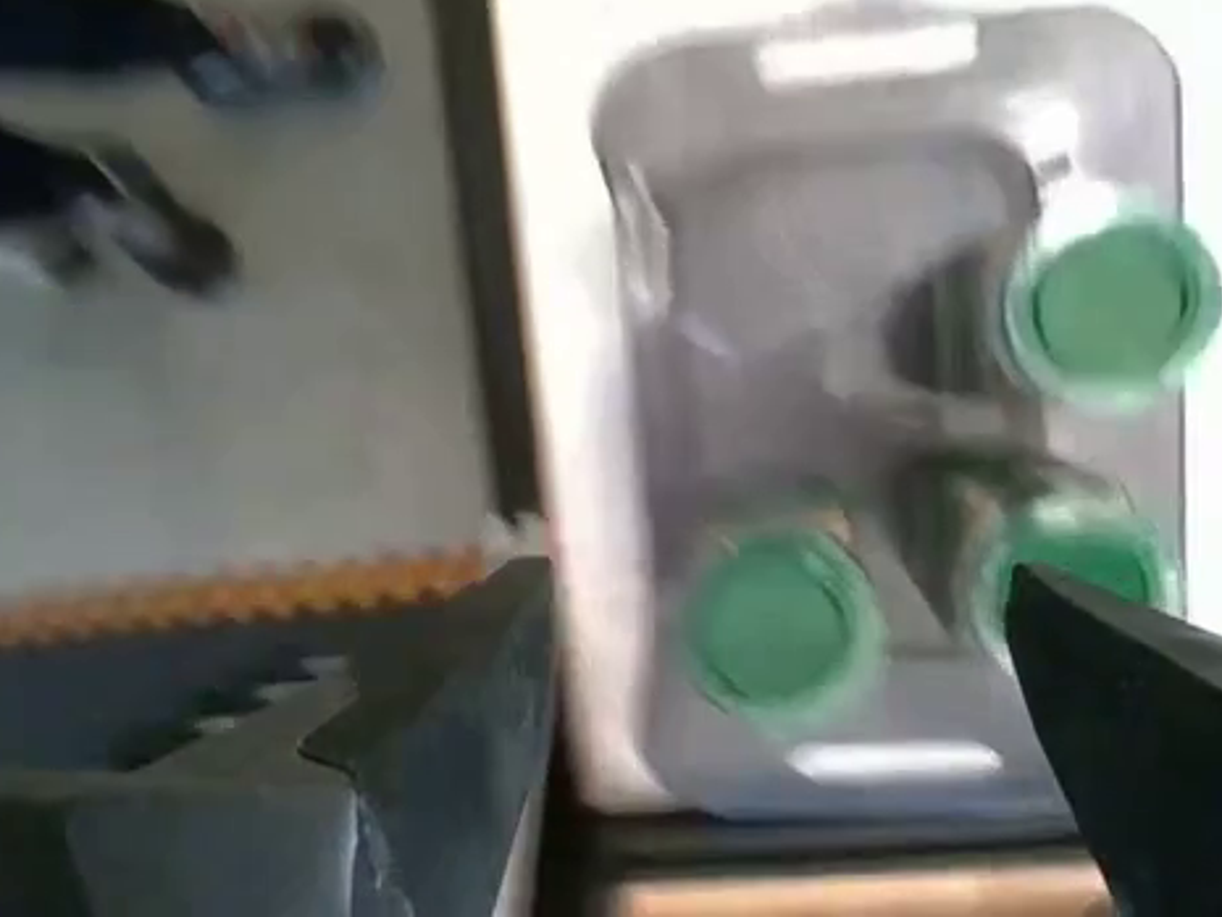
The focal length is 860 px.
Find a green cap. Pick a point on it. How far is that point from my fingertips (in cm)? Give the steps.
Where the fingertips would meet: at (788, 595), depth ≈ 10.9 cm
Green cap: at (787, 624), depth ≈ 18.6 cm
Ahead = object depth - fingertip depth = 18.6 - 10.9 = 7.7 cm
Right of the fingertips ≈ 0.7 cm
Down from the fingertips ≈ 1.9 cm
Total distance = sqrt(ahead^2 + right^2 + down^2) = sqrt(7.7^2 + 0.7^2 + 1.9^2) = 8.0 cm
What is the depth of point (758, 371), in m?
0.29
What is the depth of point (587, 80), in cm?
28.8
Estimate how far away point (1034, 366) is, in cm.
17.3
